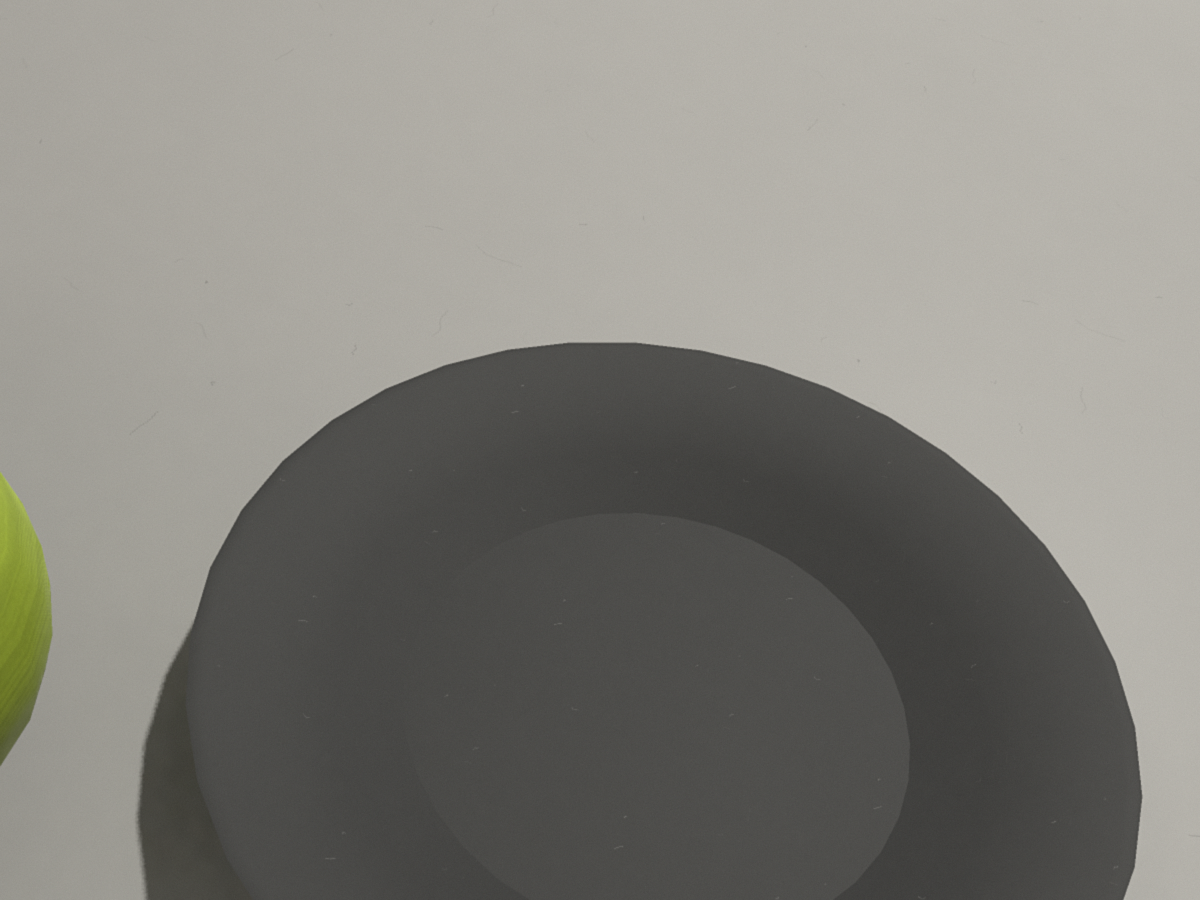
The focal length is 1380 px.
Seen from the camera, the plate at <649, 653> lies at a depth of 28.0 cm.
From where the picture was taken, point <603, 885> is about 24.2 cm away.
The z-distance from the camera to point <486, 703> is 26.6 cm.
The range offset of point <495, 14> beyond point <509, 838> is 22.4 cm.
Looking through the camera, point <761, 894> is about 24.5 cm away.
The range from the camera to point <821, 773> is 26.5 cm.
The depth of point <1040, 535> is 32.5 cm.
